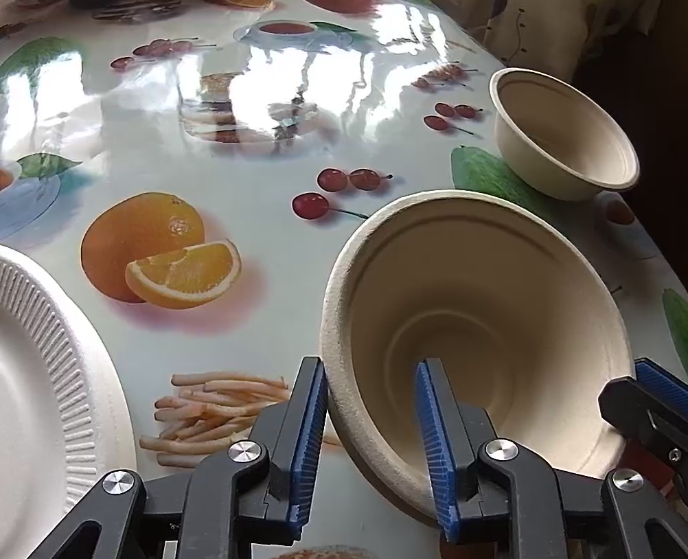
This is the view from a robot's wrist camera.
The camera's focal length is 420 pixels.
| line length the smaller beige bowl at (562, 139) to the table at (206, 126) | 11 inches |
| viewer distance to the table at (206, 126) | 9 inches |
| camera-nearest of the smaller beige bowl at (562, 139) and pixel (27, 407) | pixel (27, 407) |
| camera proximity pixel (625, 306) vs pixel (349, 526) | pixel (349, 526) |
| pixel (655, 128) depth beyond pixel (373, 494) | 22 inches |
